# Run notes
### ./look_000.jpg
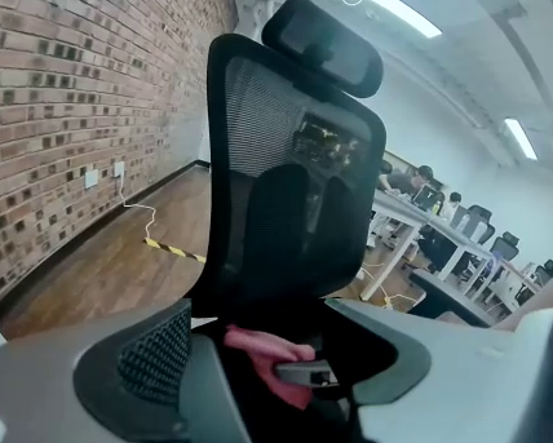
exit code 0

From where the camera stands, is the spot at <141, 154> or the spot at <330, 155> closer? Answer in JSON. {"value": "spot at <330, 155>"}
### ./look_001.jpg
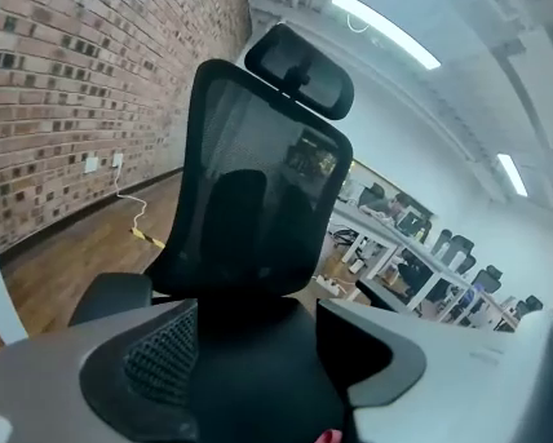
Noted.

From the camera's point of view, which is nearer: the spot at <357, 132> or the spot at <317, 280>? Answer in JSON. {"value": "spot at <317, 280>"}
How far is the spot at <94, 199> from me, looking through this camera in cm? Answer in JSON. {"value_cm": 96.5}
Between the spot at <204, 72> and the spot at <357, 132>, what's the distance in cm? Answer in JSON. {"value_cm": 306.2}
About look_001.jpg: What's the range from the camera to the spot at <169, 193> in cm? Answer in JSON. {"value_cm": 177.7}
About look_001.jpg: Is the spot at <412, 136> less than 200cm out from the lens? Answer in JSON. {"value": false}
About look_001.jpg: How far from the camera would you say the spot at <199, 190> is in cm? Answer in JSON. {"value_cm": 37.7}
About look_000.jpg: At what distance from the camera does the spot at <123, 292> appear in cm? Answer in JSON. {"value_cm": 74.2}
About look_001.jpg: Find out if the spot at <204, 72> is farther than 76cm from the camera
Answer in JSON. {"value": false}
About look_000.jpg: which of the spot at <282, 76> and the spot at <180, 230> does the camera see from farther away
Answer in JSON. {"value": "spot at <180, 230>"}
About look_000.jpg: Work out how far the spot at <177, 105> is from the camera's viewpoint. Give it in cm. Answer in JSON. {"value_cm": 145.5}
